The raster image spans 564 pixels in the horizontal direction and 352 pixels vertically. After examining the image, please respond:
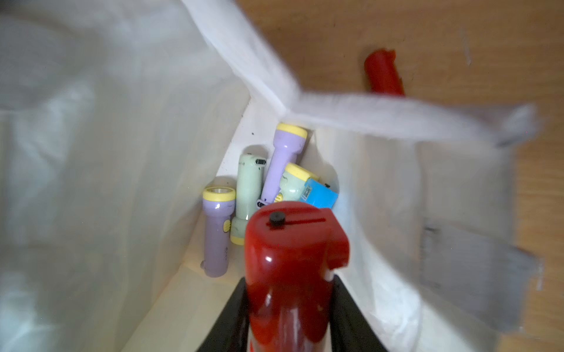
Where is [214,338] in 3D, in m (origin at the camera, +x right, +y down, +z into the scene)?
(-0.021, 0.049, 0.063)

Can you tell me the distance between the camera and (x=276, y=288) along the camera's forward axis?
6.8 cm

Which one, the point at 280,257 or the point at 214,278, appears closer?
the point at 280,257

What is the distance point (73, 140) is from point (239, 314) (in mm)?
98

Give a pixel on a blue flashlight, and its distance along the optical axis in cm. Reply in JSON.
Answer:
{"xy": [318, 197], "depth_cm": 21.8}

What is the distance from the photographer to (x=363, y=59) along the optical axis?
29.6 centimetres

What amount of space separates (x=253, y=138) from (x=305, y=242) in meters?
0.238

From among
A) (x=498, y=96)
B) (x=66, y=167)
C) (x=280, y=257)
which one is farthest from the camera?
(x=498, y=96)

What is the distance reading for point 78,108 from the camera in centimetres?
8.2

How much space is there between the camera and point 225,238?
0.898ft

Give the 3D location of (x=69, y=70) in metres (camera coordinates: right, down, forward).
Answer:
(-0.081, -0.037, 0.075)

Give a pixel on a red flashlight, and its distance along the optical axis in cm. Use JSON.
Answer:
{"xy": [290, 259], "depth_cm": 6.6}

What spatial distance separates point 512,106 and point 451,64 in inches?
3.20

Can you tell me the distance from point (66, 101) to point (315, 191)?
192 mm

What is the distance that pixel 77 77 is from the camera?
7.8 centimetres

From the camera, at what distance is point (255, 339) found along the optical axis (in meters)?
0.075

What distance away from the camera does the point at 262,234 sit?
0.072 m

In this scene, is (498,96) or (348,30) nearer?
(498,96)

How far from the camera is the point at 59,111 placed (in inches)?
3.02
